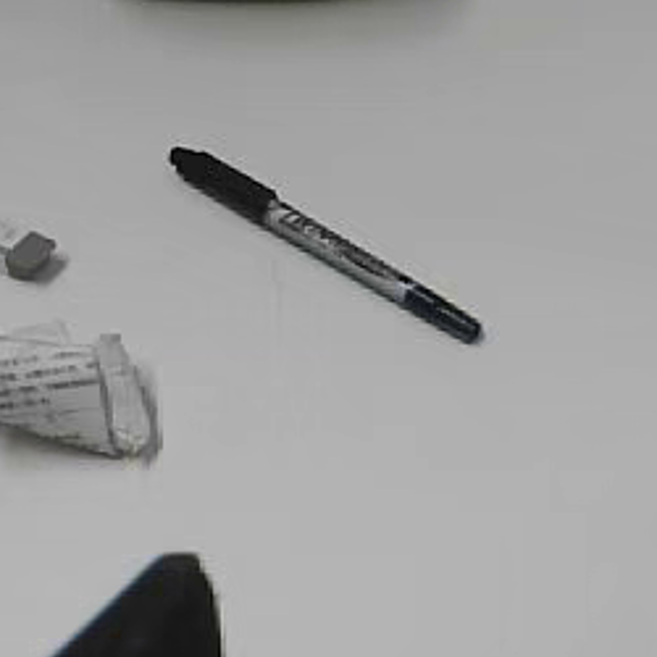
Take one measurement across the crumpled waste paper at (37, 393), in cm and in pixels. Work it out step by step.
Physical size ≈ 3.4 cm
Edges: (31, 437), (47, 328)
Size in the image = √((47 − 31)² + (437 − 328)²) = 110 px
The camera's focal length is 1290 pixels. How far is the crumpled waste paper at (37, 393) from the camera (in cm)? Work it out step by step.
Distance from the camera = focal length × physical size / size in the image = 1290 × 3.4 / 110 = 39.9 cm
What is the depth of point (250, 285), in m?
0.449
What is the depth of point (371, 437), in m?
0.412
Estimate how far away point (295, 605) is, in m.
0.375
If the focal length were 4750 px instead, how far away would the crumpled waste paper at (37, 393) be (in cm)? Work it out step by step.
Distance from the camera = focal length × physical size / size in the image = 4750 × 3.4 / 110 = 146.8 cm
